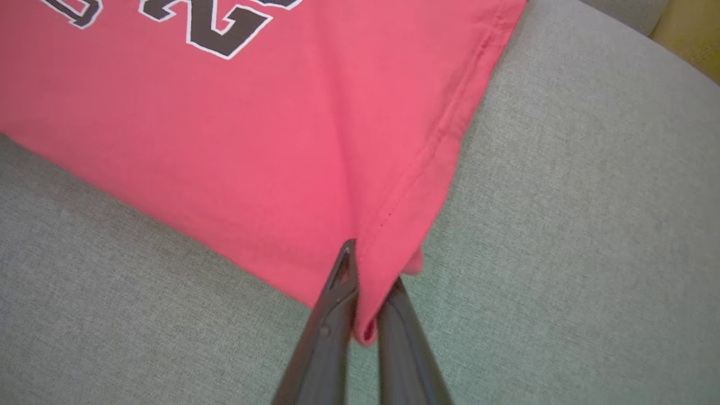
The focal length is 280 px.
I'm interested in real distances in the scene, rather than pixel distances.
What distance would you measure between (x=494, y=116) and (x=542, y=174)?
49 millimetres

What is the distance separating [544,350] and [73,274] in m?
0.266

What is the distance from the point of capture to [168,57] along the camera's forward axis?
155 millimetres

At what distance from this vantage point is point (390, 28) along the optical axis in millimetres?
172

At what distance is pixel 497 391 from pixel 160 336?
0.184m

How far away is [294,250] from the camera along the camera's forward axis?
0.134m

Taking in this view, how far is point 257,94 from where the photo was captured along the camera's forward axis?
0.511 ft

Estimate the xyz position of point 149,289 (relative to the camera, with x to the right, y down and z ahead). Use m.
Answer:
(-0.113, 0.035, 0.145)

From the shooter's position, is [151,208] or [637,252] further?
[637,252]

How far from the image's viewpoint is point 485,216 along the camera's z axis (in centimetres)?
16.6

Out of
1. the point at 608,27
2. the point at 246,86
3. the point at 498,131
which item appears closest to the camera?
the point at 246,86

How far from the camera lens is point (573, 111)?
0.629 ft

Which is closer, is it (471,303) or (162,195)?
(162,195)

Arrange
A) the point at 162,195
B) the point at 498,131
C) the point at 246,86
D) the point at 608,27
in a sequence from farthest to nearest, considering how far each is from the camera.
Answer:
the point at 608,27 > the point at 498,131 > the point at 246,86 > the point at 162,195

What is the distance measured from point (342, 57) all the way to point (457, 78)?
7.0 cm

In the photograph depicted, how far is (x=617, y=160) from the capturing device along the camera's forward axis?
188 millimetres

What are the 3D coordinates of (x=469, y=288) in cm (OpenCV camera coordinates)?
(6.2, 3.7, 15.8)

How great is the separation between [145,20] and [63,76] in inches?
2.22

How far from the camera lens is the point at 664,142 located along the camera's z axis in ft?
0.657

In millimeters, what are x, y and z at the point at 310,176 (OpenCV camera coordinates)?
(-26, -25, 146)

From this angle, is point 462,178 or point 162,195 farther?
point 462,178

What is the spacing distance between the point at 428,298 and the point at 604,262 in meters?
0.119

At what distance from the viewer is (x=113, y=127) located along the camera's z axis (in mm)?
140
